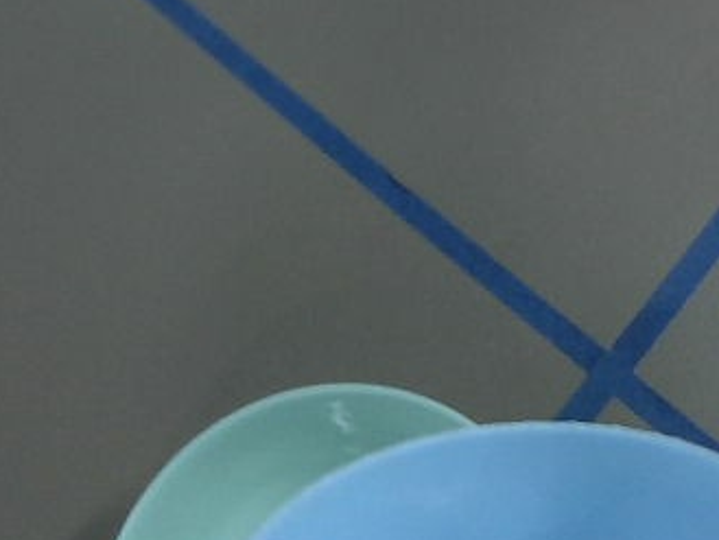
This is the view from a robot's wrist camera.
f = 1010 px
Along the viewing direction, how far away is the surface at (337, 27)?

403 mm.

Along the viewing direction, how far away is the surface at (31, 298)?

368 mm.

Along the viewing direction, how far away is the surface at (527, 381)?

345 mm.

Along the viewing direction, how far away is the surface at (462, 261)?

366 mm.

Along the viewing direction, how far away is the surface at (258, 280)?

368 mm.

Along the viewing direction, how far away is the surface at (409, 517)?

177 mm.

